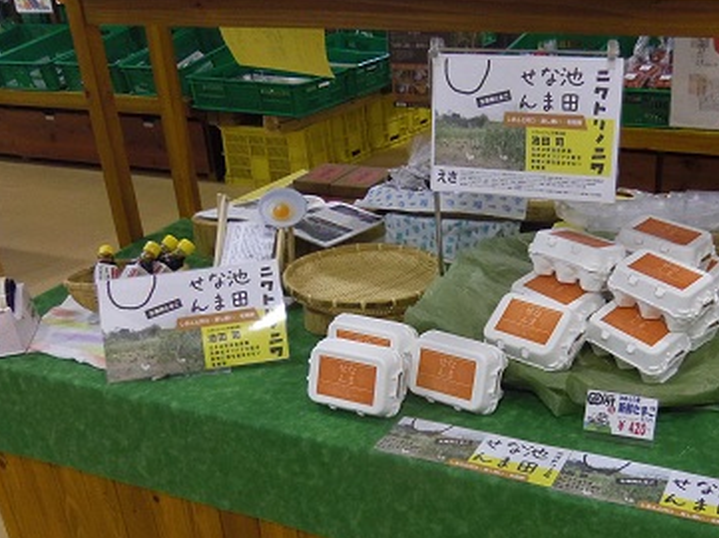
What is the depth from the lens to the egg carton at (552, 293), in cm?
145.6
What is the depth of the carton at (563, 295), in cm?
145.6
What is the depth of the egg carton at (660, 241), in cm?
143.6
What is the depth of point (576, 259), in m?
1.416
